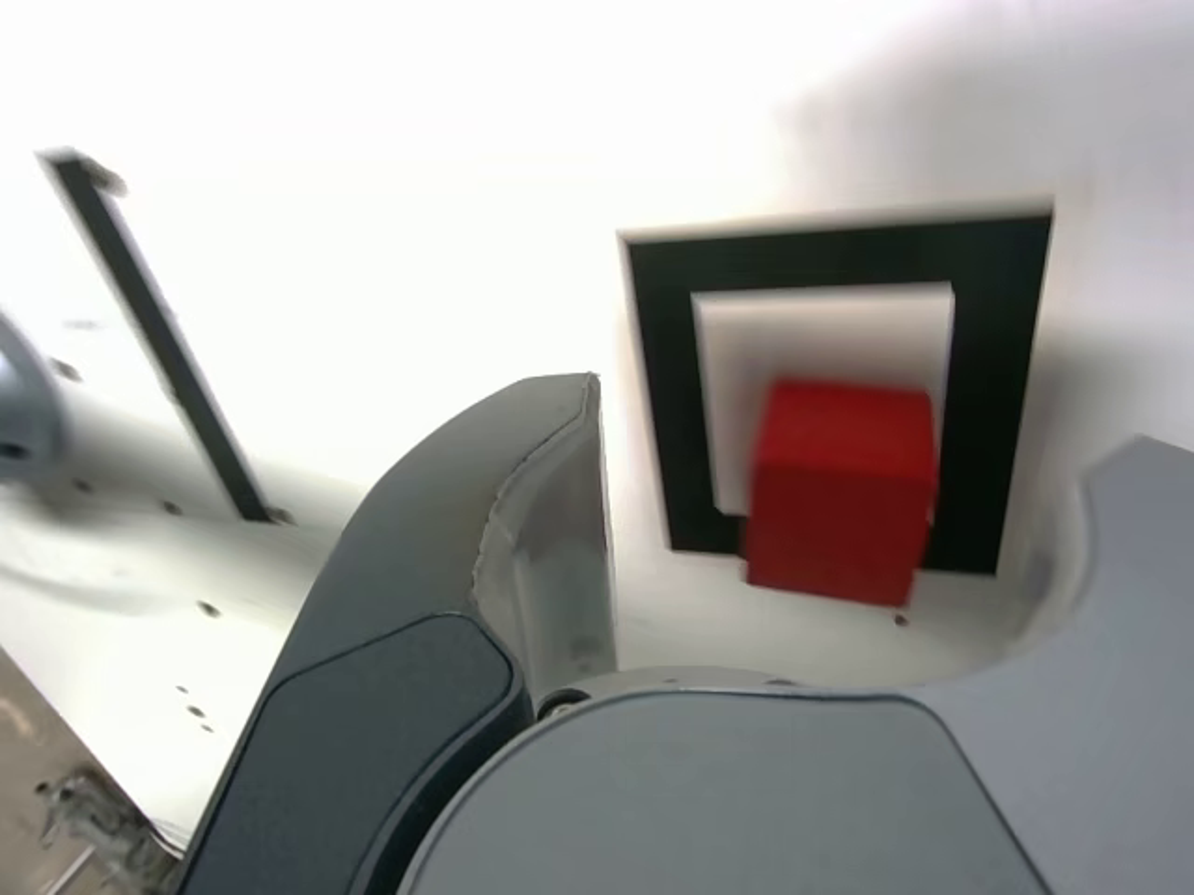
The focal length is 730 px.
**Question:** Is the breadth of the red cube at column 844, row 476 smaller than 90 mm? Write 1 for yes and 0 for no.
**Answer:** 1

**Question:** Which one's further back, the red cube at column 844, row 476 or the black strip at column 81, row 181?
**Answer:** black strip

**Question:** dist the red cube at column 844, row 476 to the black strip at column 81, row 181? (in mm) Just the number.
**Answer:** 253

